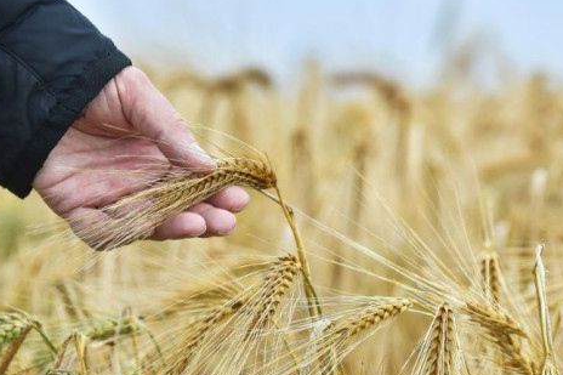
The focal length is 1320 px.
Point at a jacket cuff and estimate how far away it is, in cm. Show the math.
Location: (63, 119)
Edges: (9, 188), (118, 50)
Span in the image = √((118 - 9)² + (188 - 50)²) = 176 px
Physical span ≈ 12.5 cm
Depth = focal length · physical span / span in the image = 1320 · 12.5 / 176 = 93.8 cm
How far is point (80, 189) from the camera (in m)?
0.96
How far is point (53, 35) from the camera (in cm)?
93.8
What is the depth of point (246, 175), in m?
0.86
